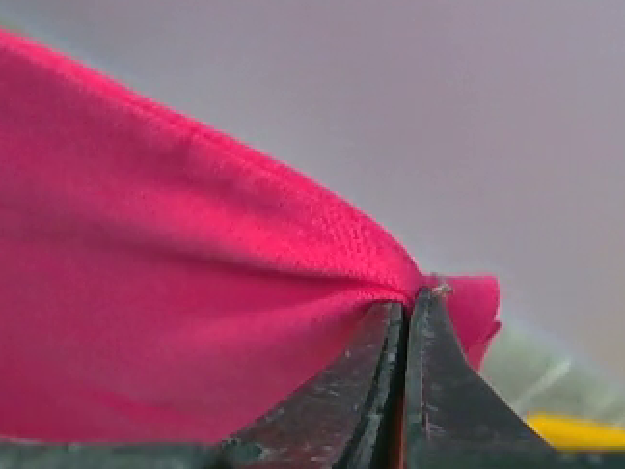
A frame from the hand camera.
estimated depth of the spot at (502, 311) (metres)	0.640
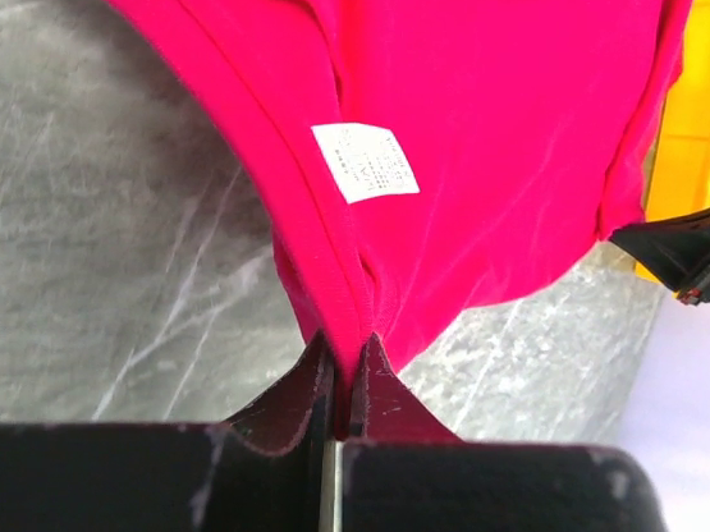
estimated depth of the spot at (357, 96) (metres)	0.239
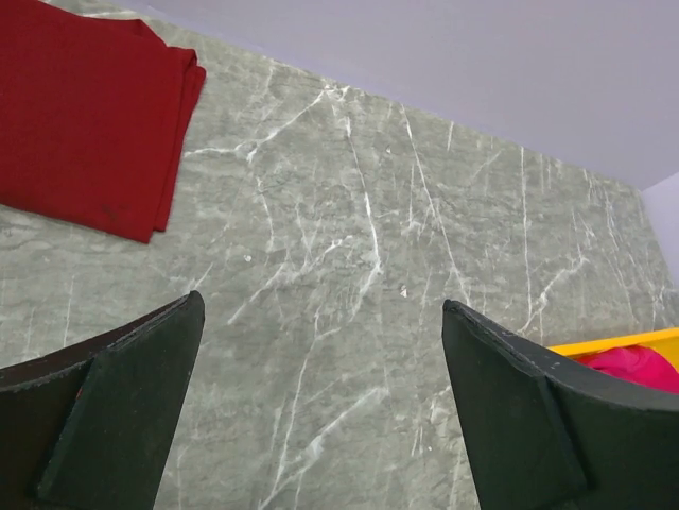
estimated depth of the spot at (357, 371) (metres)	0.402
